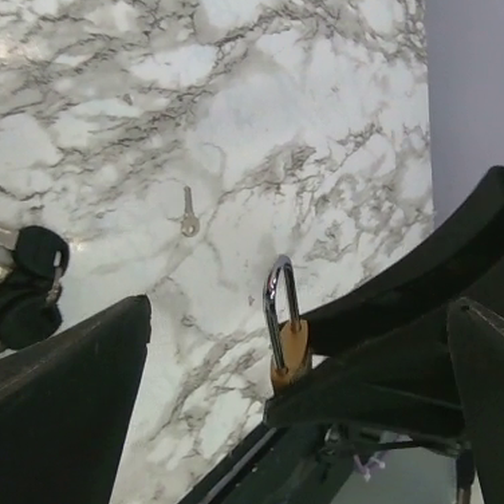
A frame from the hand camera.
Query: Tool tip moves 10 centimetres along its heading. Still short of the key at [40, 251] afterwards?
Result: Nope.
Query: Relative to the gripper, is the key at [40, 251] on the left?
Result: Yep.
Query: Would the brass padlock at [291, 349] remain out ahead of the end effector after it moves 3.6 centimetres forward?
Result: Nope.
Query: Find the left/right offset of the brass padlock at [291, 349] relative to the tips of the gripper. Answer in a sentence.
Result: With respect to the gripper tips, the lateral displacement of the brass padlock at [291, 349] is 0.5 centimetres to the left.
